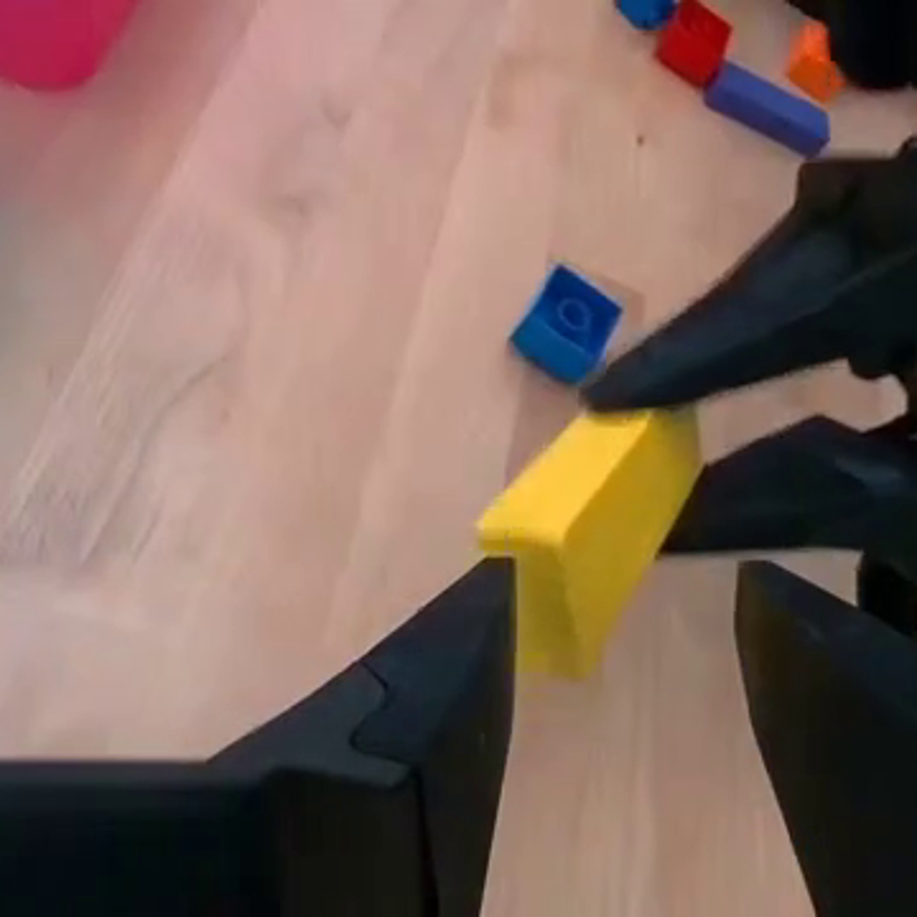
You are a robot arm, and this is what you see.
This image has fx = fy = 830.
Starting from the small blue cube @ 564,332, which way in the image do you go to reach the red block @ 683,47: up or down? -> up
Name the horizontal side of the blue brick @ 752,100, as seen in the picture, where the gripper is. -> left
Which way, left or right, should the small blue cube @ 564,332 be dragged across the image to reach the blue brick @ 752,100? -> right
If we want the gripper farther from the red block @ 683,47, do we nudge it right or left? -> left
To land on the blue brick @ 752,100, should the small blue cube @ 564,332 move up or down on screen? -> up
